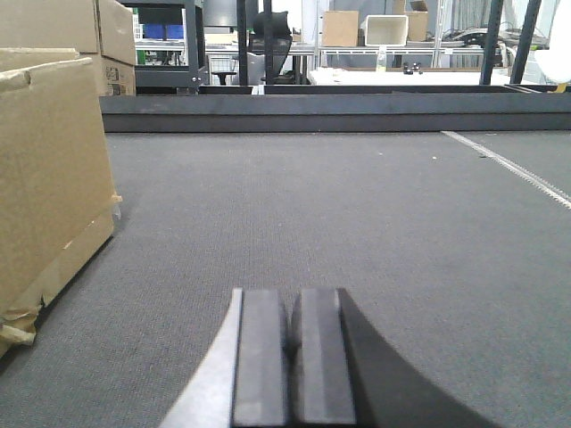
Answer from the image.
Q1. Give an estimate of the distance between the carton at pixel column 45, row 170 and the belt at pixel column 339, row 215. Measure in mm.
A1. My estimate is 337 mm.

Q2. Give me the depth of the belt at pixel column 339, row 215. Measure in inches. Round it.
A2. Roughly 22 in.

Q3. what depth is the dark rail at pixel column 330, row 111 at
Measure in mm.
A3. About 960 mm from the camera.

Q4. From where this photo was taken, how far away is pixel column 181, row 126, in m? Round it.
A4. Maybe 0.97 m.

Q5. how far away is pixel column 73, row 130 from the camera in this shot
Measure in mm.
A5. Close to 406 mm.

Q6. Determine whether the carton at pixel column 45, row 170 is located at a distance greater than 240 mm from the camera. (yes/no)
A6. Yes

